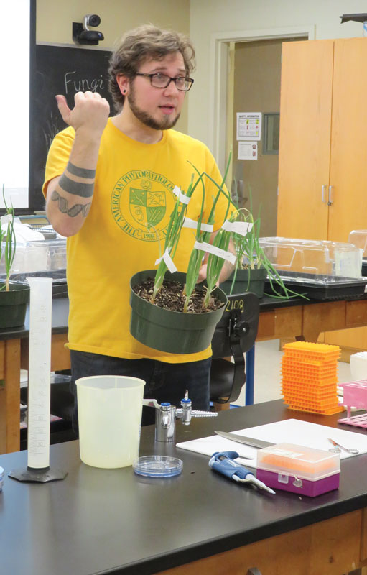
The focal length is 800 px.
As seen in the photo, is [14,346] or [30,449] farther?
[14,346]

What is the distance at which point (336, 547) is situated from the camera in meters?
1.21

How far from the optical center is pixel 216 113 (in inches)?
248

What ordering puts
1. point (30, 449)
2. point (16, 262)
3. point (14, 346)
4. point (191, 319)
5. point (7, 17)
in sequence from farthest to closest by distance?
point (7, 17) > point (16, 262) > point (14, 346) > point (191, 319) > point (30, 449)

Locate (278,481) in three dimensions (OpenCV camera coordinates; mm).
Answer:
(144, 294, 1205)

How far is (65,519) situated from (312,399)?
0.71 m

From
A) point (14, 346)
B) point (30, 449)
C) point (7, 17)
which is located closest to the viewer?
point (30, 449)

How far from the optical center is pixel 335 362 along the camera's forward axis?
5.48 feet

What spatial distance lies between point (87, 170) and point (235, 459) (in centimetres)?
68

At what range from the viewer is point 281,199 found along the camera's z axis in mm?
5625

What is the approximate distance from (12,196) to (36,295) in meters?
3.88

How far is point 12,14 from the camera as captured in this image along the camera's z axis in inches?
189

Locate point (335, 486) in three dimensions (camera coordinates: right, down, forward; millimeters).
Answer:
(233, 305, 1218)

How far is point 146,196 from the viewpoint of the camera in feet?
6.17

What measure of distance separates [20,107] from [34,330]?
395cm

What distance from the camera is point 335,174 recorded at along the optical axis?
5348 millimetres

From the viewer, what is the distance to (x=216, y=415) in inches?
62.9

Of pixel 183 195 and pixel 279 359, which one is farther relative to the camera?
pixel 279 359

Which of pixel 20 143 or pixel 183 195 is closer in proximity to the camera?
pixel 183 195

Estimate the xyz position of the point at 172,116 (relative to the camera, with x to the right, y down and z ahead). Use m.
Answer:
(-0.03, -0.40, 1.87)

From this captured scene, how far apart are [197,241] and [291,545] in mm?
607

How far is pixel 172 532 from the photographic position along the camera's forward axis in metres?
1.04

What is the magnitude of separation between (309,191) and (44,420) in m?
4.50
